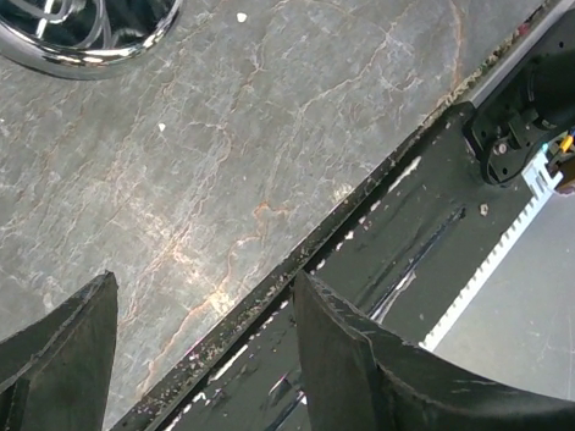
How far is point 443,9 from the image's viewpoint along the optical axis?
1.529 ft

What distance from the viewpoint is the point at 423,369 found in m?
0.086

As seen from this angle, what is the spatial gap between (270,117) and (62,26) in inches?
5.88

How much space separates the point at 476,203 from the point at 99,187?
0.320m

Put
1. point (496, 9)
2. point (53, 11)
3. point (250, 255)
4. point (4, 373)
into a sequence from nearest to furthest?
point (4, 373) → point (53, 11) → point (250, 255) → point (496, 9)

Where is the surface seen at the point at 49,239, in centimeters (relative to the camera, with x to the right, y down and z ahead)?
(-13.8, 1.4, 29.1)

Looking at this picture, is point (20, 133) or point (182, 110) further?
point (182, 110)

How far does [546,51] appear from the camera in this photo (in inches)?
20.47

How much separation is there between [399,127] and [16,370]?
15.48 inches

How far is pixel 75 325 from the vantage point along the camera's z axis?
0.098m

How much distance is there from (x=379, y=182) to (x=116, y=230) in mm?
209

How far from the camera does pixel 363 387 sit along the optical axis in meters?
0.084

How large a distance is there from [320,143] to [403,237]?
0.341ft

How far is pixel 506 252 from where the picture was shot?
496 millimetres

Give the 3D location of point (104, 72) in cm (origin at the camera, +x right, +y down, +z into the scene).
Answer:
(-10.8, -8.4, 30.1)

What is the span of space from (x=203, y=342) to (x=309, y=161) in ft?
0.487

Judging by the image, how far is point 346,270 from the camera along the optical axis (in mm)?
402

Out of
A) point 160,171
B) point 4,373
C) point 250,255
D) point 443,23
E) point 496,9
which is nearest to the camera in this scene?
point 4,373

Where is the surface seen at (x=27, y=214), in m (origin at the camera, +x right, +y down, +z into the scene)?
(-0.148, -0.001, 0.284)

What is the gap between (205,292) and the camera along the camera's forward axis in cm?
34.3

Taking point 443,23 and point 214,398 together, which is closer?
point 214,398

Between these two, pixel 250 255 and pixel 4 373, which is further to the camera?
pixel 250 255

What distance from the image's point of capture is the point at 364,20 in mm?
419
